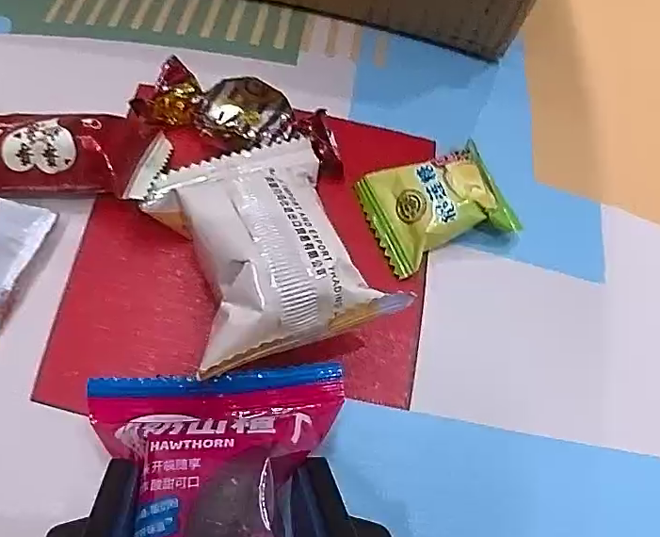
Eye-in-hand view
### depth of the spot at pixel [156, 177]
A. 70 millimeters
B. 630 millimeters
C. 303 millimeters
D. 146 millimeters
D

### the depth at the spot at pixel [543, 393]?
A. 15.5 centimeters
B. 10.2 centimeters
A

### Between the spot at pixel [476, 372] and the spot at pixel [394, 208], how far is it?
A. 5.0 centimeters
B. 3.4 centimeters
A

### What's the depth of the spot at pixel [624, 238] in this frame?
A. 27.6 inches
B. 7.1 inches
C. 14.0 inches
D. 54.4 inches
B

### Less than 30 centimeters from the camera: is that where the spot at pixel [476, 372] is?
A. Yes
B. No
A

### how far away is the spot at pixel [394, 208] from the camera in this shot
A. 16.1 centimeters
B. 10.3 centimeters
A

